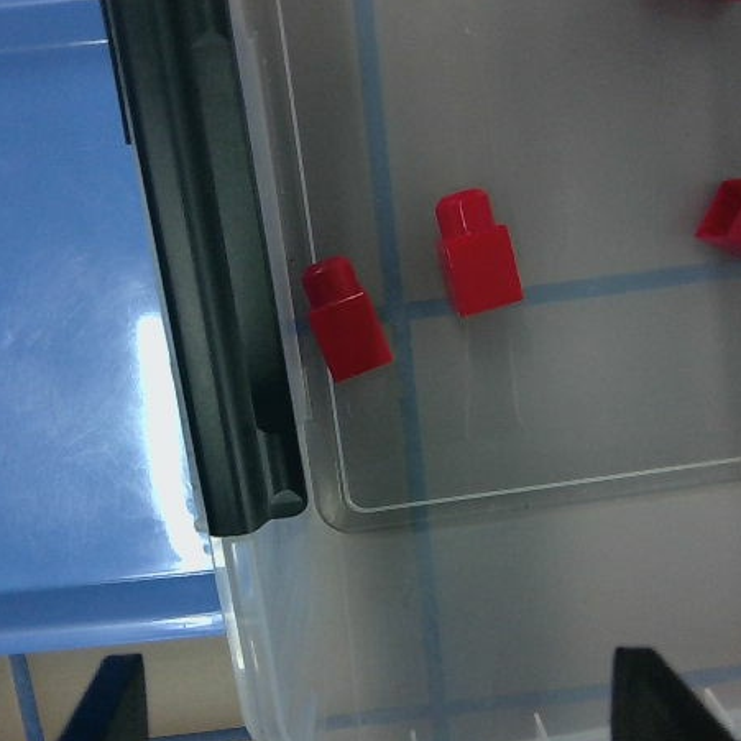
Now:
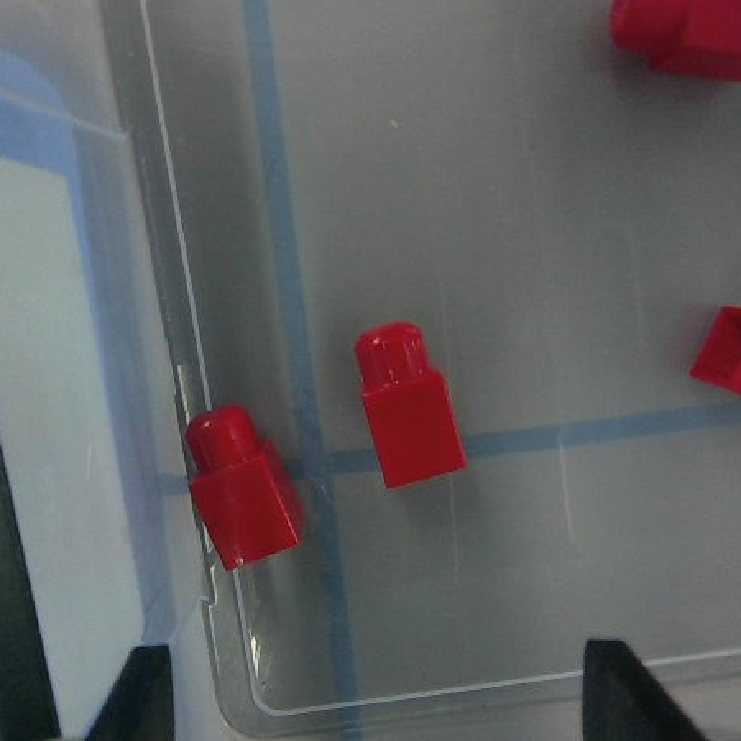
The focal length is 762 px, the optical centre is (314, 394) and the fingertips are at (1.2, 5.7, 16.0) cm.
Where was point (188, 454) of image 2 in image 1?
[301, 296]
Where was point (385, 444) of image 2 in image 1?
[460, 281]
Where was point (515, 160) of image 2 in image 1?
[559, 61]
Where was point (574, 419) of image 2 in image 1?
[600, 275]
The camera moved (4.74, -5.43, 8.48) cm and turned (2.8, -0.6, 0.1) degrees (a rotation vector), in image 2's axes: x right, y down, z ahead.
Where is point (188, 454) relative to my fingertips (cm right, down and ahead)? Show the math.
Match in image 1: (301, 296)
Lens distortion: small
Corrected for the turn = (301, 296) rotated by (-2.8, 0.6, -0.1) degrees = (309, 334)
Parallax in x = 309 − 188 = 121 px
Pixels from centre = 309 − 314 = -5 px
Depth = (focal length × move right − pixels from centre × move ahead) / parallax = (762 × 4.74 − (-5) × 8.48) / 121 = (3611.88 − (-42.4)) / 121 = 3654.28 / 121 = 30.2 cm
Right of the camera = (x − centre x) × depth / focal length = (188 − 314) × 30.2 / 762 = -5.0 cm
Down from the camera = (y − centre y) × depth / focal length = (454 − 394) × 30.2 / 762 = 2.4 cm
Offset = (right, down, depth) − fingertips = (-5.0, 2.4, 30.2) − (1.2, 5.7, 16.0) = (-6.2, -3.3, 14.2) cm
Would closing now pinch that exact spot? no
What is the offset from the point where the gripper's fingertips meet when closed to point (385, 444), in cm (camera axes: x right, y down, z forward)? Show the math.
Match in image 1: (460, 281)
Lens distortion: small
Corrected for the turn = (460, 281) rotated by (-2.8, 0.6, -0.1) degrees = (467, 318)
Parallax in y = 318 − 444 = -126 px
Pixels from centre = 318 − 394 = -76 px
Depth = (focal length × move down − pixels from centre × move ahead) / parallax = (762 × (-5.43) − (-76) × 8.48) / (-126) = (-4137.66 − (-644.48)) / (-126) = -3493.18 / (-126) = 27.7 cm
Right of the camera = (x − centre x) × depth / focal length = (385 − 314) × 27.7 / 762 = 2.6 cm
Down from the camera = (y − centre y) × depth / focal length = (444 − 394) × 27.7 / 762 = 1.8 cm
Offset = (right, down, depth) − fingertips = (2.6, 1.8, 27.7) − (1.2, 5.7, 16.0) = (1.4, -3.9, 11.7) cm
Would closing now pinch that exact spot? no
